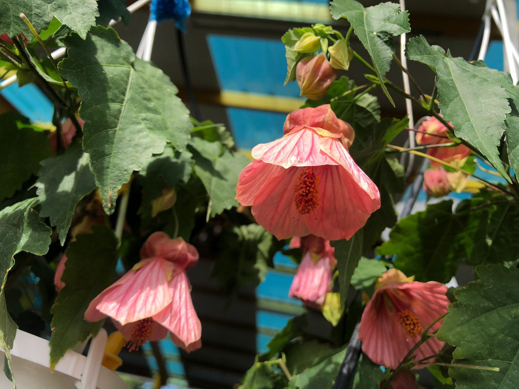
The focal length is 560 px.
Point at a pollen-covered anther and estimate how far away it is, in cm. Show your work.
Location: (307, 192)
Opposite edges: (306, 214), (308, 168)
Apparent size = sqrt((308 - 306)^2 + (214 - 168)^2) = 46 px
Real size ≈ 1.9 cm
Depth = focal length * real size / apparent size = 560 * 1.9 / 46 = 23.1 cm
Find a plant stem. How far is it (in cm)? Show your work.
Location: (451, 166)
Opposite edges: (387, 144), (511, 193)
Apparent size = sqrt((511 - 387)^2 + (193 - 144)^2) = 133 px
Real size ≈ 6.3 cm
Depth = focal length * real size / apparent size = 560 * 6.3 / 133 = 26.5 cm
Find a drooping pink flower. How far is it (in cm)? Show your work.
Location: (308, 180)
Opposite edges: (262, 143), (361, 227)
Apparent size = sqrt((361 - 262)^2 + (227 - 143)^2) = 130 px
Real size ≈ 5.3 cm
Depth = focal length * real size / apparent size = 560 * 5.3 / 130 = 22.8 cm
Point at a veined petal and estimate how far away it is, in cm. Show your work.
Location: (294, 150)
Opposite edges: (251, 152), (335, 138)
Apparent size = sqrt((335 - 251)^2 + (152 - 138)^2) = 85 px
Real size ≈ 3.2 cm
Depth = focal length * real size / apparent size = 560 * 3.2 / 85 = 21.1 cm
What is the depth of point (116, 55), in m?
0.245
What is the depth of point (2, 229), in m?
0.230
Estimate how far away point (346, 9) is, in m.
0.218
